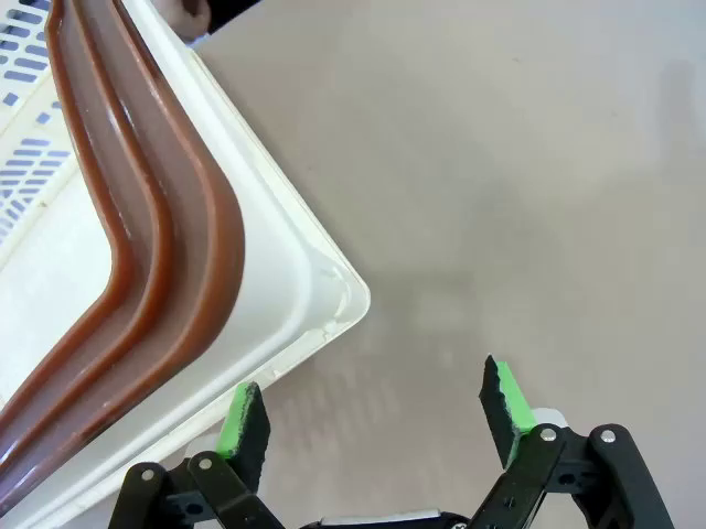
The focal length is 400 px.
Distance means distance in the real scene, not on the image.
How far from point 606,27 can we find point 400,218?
245 mm

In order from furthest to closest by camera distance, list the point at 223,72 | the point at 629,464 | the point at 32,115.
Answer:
the point at 223,72, the point at 32,115, the point at 629,464

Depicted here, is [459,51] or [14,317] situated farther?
[14,317]

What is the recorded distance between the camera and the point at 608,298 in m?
0.223

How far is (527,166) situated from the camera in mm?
238

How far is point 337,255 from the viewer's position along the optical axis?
0.787 feet

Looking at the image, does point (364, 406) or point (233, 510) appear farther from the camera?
point (364, 406)

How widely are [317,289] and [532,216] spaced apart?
0.197 meters

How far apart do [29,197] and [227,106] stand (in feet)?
0.635

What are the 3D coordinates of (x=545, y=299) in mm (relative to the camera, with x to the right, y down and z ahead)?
(119, 17, 229)

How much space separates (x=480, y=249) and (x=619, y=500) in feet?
0.612

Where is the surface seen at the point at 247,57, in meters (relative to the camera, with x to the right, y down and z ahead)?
(-0.084, -0.168, 0.277)

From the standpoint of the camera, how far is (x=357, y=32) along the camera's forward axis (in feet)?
0.870

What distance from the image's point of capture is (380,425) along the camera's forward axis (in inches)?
9.30

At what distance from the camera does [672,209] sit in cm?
22.0

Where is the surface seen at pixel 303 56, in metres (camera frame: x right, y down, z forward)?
(-0.037, -0.161, 0.269)

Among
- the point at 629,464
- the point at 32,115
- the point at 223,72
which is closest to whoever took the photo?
the point at 629,464

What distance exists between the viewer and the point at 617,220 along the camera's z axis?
22.6 cm

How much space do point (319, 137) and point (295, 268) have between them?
0.203m

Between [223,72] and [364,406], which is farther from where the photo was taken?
[223,72]

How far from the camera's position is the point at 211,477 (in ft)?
0.289

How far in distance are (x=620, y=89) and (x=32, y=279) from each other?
523mm

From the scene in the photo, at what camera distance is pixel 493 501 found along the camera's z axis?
7.0cm
